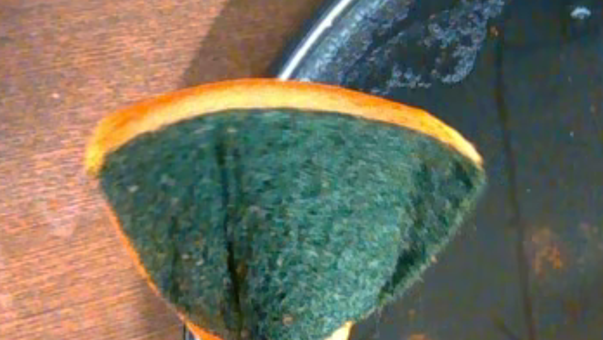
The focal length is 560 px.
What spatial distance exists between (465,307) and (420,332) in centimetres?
2.1

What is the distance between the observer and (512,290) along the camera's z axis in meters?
0.230

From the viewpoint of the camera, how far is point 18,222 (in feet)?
0.681

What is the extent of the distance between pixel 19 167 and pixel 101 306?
0.200 ft

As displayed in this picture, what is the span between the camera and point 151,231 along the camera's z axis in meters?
0.078

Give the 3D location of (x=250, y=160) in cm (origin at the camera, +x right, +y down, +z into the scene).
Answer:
(-0.7, -0.1, 7.8)

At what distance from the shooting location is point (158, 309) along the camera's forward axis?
0.219 metres

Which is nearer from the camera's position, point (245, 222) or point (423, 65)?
point (245, 222)

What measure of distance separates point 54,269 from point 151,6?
10.6 centimetres

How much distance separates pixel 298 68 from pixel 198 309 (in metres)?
0.126

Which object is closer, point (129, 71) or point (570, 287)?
point (129, 71)

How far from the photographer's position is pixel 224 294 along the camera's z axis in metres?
0.078

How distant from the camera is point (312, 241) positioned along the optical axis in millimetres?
79

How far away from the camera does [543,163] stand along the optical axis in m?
0.224

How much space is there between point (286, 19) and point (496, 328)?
0.149 meters

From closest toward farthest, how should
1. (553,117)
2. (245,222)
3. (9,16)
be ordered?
(245,222)
(9,16)
(553,117)

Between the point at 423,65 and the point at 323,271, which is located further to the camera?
the point at 423,65

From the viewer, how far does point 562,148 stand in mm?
224

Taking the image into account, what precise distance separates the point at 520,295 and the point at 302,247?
0.594 feet

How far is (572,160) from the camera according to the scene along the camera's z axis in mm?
225

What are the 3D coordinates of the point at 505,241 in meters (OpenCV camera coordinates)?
(0.081, 0.029, 0.227)

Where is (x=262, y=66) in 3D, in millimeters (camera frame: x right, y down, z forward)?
(-15, -38, 209)

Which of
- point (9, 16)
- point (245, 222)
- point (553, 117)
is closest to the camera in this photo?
point (245, 222)
